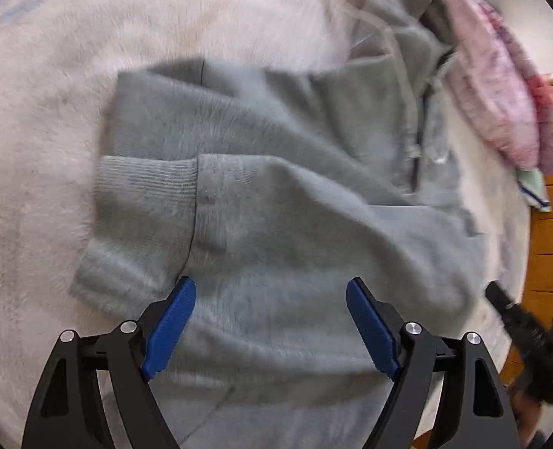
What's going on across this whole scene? A grey piece of clothing is loosely folded on a light, soft-looking cover. Black gripper fingers with blue pads are in the foreground, and another dark mechanical part shows at the right edge. Some pink patterned fabric and a brownish wooden-looking surface are visible toward the right.
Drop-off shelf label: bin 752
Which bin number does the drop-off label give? The label gives bin 752.
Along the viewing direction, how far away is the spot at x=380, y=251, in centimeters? About 14.3 cm.
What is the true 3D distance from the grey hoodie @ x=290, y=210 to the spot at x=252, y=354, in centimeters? About 9.6 cm.
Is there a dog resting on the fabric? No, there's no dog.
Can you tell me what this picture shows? A folded grey garment lies on a pale fabric surface, with black gripper fingers with blue pads reaching in from the bottom of the view.
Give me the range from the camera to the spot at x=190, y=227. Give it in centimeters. About 10.9 cm.
